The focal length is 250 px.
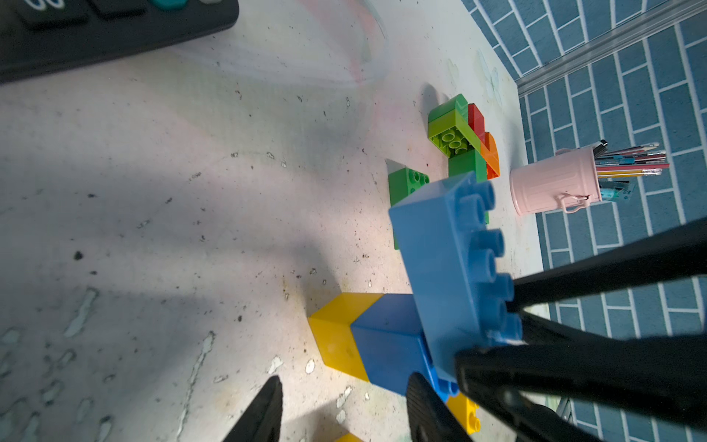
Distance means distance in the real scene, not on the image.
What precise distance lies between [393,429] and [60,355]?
194mm

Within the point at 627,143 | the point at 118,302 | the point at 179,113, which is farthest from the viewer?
the point at 627,143

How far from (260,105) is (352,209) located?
87 mm

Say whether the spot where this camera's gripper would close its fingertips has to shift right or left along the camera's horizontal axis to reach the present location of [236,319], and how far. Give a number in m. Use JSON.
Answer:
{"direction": "left", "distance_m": 0.054}

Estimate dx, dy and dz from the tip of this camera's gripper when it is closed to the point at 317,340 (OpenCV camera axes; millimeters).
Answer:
(-17, 7, 54)

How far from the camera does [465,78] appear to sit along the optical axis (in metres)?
0.386

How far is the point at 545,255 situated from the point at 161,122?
799mm

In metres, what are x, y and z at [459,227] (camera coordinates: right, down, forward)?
(0.037, -0.003, 0.080)

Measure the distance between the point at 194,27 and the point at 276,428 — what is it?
163 millimetres

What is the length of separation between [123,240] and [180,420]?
7.3cm

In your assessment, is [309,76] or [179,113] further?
[309,76]

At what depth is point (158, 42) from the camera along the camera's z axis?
4.20 inches

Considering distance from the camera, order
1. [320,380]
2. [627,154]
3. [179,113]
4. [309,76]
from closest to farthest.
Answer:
[179,113] < [320,380] < [309,76] < [627,154]

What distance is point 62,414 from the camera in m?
0.083

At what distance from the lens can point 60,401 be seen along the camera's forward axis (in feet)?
0.273

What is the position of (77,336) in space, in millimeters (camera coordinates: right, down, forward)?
(-95, 33, 88)

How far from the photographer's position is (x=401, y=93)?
9.98 inches

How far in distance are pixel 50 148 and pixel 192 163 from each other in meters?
0.044

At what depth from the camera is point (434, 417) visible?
6.9cm

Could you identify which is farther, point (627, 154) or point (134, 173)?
point (627, 154)

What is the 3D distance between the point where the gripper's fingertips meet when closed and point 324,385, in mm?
67

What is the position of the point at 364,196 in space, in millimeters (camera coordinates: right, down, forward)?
(15, -30, 196)

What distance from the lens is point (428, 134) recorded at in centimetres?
27.9

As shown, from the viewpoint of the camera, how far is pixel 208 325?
0.377 ft

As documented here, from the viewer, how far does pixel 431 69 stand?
30.7 centimetres

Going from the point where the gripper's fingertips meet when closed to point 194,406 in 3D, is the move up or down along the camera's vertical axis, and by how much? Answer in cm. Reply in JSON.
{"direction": "down", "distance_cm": 1.8}

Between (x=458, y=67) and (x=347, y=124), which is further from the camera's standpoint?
(x=458, y=67)
